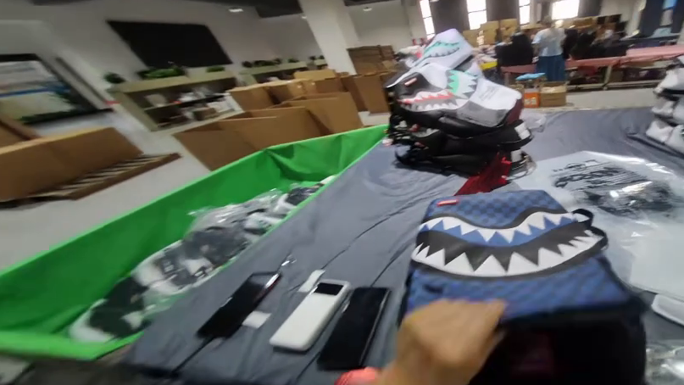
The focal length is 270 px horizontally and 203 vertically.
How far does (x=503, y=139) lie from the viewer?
2.435 ft

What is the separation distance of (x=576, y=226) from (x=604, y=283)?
18.4 centimetres

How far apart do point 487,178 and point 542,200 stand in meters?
0.35

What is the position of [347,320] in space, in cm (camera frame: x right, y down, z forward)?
(1.7, 32.0, 57.1)

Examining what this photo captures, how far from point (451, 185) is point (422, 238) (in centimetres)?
44.1

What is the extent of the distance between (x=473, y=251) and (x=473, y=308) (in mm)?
215

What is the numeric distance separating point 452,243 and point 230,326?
0.50 m

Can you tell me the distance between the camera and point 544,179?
2.344 feet

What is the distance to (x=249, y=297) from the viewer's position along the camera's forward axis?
75.9cm

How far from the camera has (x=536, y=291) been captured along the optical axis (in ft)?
0.97

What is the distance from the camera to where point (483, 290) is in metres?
0.34

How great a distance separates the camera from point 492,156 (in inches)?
30.31

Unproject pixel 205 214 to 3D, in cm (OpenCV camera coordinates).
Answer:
(-70.9, 15.8, 205.5)

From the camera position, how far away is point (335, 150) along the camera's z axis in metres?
2.51

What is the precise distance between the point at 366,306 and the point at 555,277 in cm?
38.3

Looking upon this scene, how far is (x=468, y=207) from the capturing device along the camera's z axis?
516 mm

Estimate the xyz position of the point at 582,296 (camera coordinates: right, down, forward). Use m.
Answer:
(0.283, 0.180, 0.257)

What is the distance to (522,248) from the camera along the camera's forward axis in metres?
0.39
